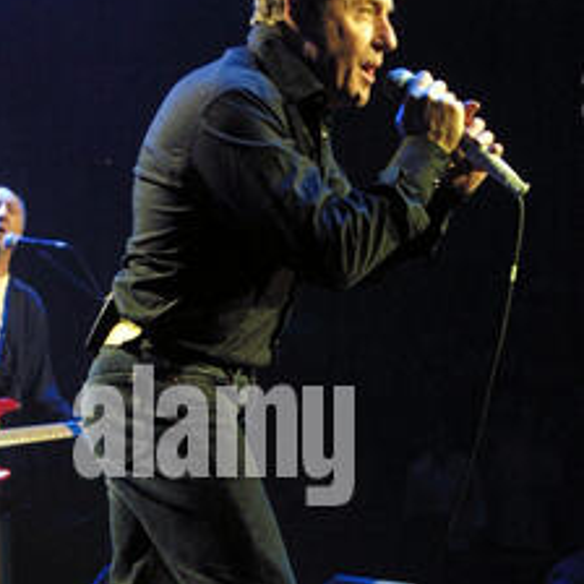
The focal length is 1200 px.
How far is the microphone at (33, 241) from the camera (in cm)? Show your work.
Edges: (3, 239), (70, 244)
True size across the view ~ 26.6 cm
Size in pixels = sqrt((70 - 3)**2 + (244 - 239)**2) = 67 px
Depth = focal length * true size / size in pixels = 1200 * 26.6 / 67 = 476.4 cm
